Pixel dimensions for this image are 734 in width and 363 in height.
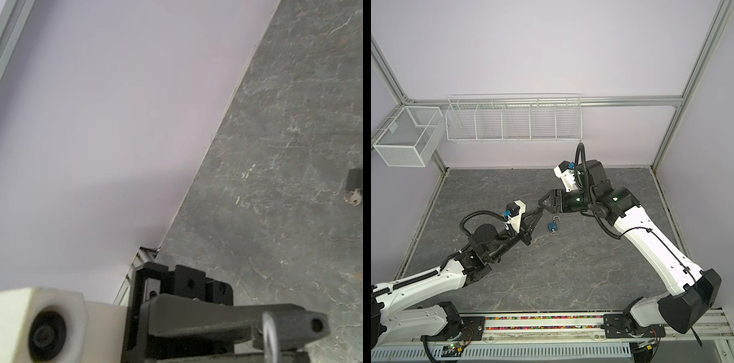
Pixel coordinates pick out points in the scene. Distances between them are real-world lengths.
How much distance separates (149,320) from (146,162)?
1.832 feet

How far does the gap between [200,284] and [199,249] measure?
43.1 cm

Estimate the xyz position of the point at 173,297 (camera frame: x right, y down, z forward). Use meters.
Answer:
(-0.003, 0.060, 0.173)

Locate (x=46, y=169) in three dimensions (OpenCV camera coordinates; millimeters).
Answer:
(-237, -17, 657)

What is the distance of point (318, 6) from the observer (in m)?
0.58

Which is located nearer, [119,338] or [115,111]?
[119,338]

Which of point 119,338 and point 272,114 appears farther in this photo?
point 272,114

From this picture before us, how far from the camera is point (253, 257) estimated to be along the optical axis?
0.51 metres

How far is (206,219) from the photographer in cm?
64.9

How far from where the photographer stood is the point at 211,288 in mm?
212

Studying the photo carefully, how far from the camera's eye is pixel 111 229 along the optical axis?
739 millimetres

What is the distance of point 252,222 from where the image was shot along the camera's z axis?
21.29 inches

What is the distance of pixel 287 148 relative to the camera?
526 millimetres

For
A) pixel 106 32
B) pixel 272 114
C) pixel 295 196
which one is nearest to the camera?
pixel 295 196

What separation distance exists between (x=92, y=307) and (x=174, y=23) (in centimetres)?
60.9

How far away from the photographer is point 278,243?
478 mm

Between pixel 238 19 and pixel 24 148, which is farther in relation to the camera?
pixel 238 19

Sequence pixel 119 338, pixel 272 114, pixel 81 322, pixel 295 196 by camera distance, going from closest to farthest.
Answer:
pixel 81 322, pixel 119 338, pixel 295 196, pixel 272 114

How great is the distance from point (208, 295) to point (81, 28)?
1.789 feet

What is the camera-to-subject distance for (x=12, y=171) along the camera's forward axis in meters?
0.64

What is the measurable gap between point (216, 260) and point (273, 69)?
0.38 m

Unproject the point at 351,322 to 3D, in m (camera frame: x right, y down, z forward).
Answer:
(0.213, 0.167, 0.344)

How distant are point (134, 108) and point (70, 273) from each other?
363 mm
